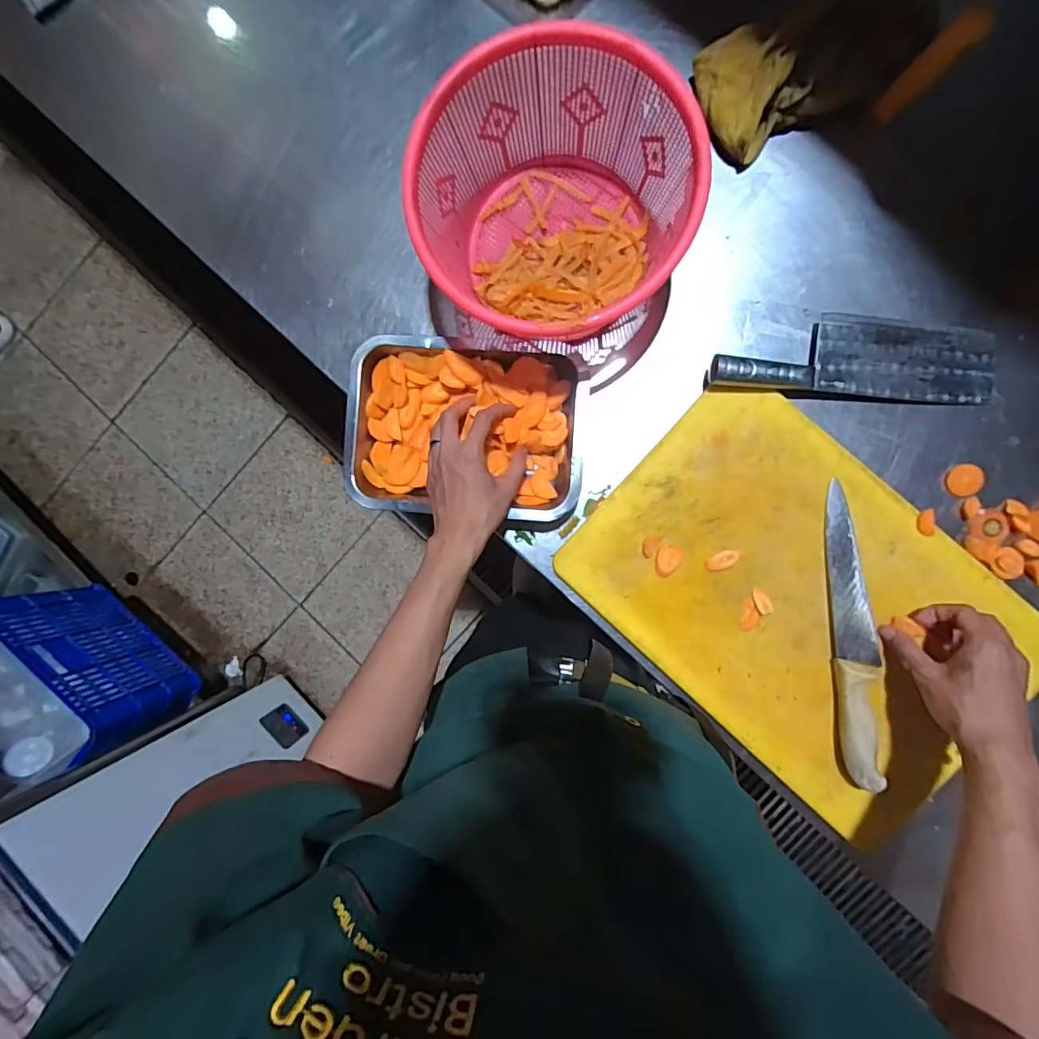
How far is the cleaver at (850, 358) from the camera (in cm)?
50.5
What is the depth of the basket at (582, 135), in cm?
48.6
